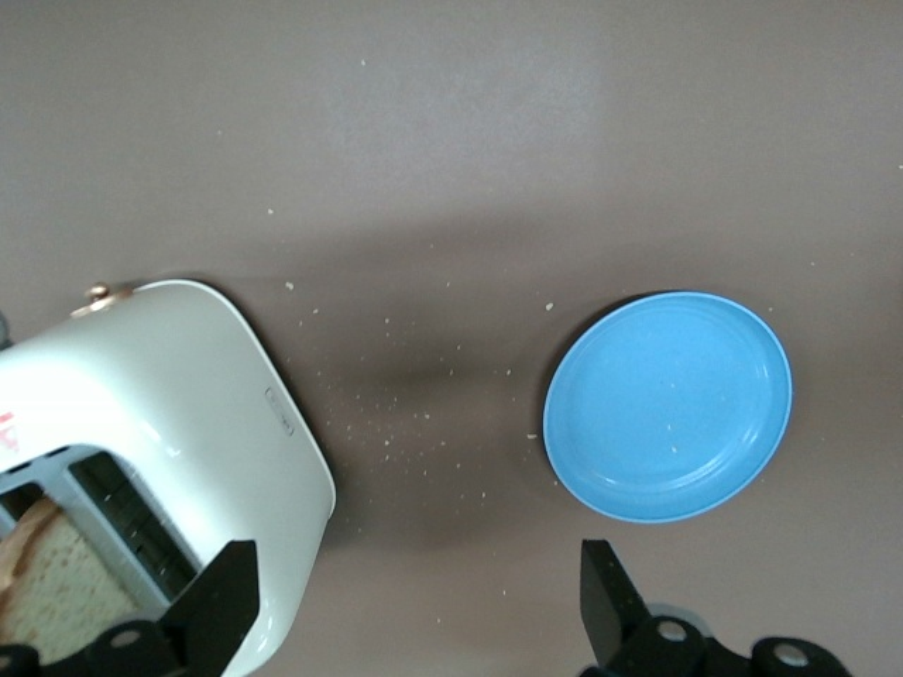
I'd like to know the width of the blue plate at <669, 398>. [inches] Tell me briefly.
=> About 7.8 in across.
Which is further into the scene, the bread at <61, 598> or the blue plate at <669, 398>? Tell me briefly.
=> The blue plate is further.
